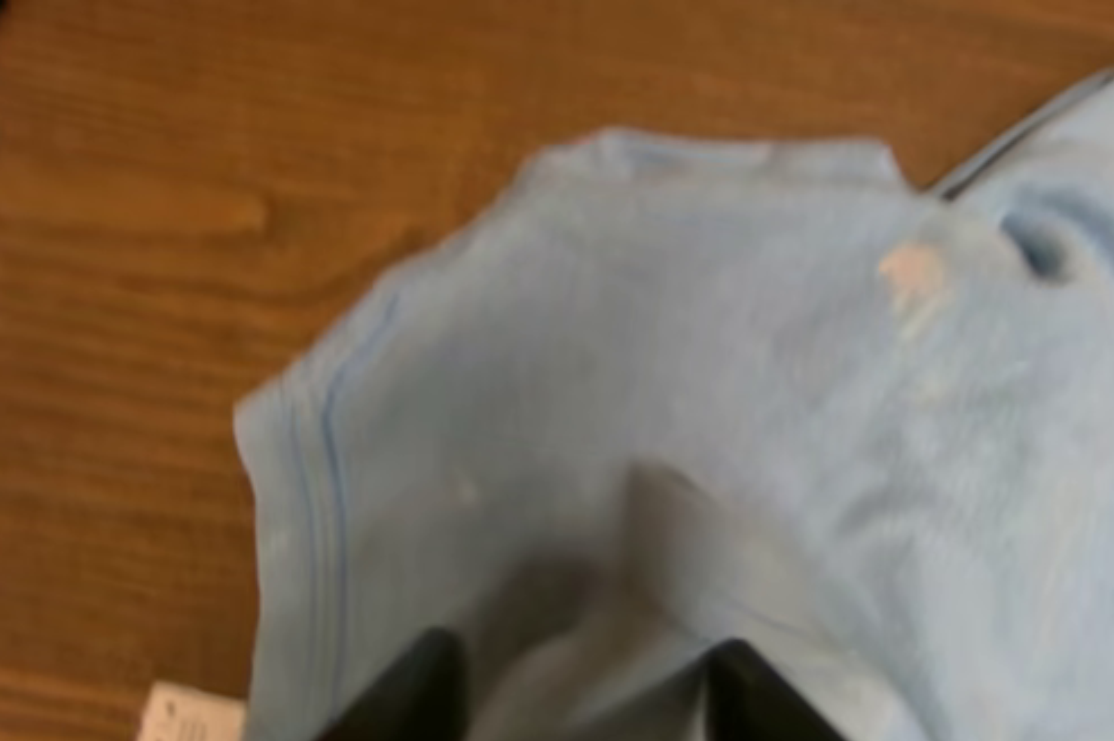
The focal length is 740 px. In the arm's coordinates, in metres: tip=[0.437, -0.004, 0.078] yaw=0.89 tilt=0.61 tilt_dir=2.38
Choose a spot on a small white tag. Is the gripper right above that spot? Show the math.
Small white tag: pixel (190, 733)
Going straight down, the gripper lands at: (569, 604)
Offset right in the image ≈ -0.087 m
Offset up in the image ≈ -0.031 m
Image right, in the arm's axes = (cos(yaw), sin(yaw)) = (cos(0.89), sin(0.89)) = (0.629, 0.777)
Image up, in the arm's axes = (-sin(yaw), cos(yaw)) = (-0.777, 0.629)
Move = offset right × image right + offset up × image up = -0.087 × (0.629, 0.777) + (-0.031) × (-0.777, 0.629) = (-0.031, -0.087) m
Target = tip + move = (0.437, -0.004) + (-0.031, -0.087) = (0.406, -0.091) m
Length of the move = √((-0.031)² + (-0.087)²) = 0.092 m
Lined up (within 0.02 m)? 0.092 ≥ 0.02, so no
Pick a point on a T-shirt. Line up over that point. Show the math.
T-shirt: pixel (963, 376)
Going straight down, the gripper lands at: (569, 604)
Offset right in the image ≈ 0.092 m
Offset up in the image ≈ 0.054 m
Image right, in the arm's axes = (cos(yaw), sin(yaw)) = (cos(0.89), sin(0.89)) = (0.629, 0.777)
Image up, in the arm's axes = (-sin(yaw), cos(yaw)) = (-0.777, 0.629)
Move = offset right × image right + offset up × image up = 0.092 × (0.629, 0.777) + 0.054 × (-0.777, 0.629) = (0.016, 0.105) m
Target = tip + move = (0.437, -0.004) + (0.016, 0.105) = (0.453, 0.101) m
Length of the move = √(0.016² + 0.105²) = 0.106 m
Lined up before moving (within 0.02 m)? 0.106 ≥ 0.02, so no
